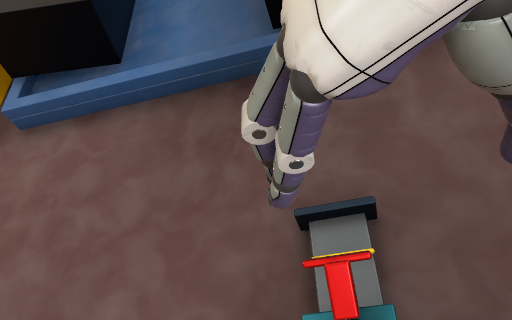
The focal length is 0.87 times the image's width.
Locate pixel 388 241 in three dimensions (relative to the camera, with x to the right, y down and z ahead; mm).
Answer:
(113, 69, 379)

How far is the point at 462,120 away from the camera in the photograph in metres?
0.430

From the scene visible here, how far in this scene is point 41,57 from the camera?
0.592 metres

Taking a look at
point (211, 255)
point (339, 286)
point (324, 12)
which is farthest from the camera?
point (211, 255)

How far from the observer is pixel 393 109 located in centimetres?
46.1

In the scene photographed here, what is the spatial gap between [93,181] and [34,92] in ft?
0.653

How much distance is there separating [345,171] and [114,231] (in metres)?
0.246

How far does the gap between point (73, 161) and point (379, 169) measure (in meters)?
0.365

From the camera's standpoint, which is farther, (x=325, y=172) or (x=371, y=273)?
(x=325, y=172)

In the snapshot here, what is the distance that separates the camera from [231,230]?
0.429 metres

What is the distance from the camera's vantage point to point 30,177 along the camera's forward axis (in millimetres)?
554

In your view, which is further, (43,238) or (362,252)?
(43,238)

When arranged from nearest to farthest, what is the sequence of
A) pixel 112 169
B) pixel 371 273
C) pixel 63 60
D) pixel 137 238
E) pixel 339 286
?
pixel 339 286, pixel 371 273, pixel 137 238, pixel 112 169, pixel 63 60

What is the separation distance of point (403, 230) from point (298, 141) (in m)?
0.243

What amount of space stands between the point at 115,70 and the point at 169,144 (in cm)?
15.7

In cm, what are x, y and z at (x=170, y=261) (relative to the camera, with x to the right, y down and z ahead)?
(-8.2, 9.7, 42.7)

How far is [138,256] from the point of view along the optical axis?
1.445 feet

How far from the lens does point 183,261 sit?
423 mm

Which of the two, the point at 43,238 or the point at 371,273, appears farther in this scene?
the point at 43,238

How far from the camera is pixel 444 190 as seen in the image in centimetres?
39.3

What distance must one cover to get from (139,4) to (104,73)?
15.0 centimetres

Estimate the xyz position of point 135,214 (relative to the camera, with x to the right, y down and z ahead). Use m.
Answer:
(-0.128, 0.058, 0.473)

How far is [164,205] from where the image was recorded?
1.540ft
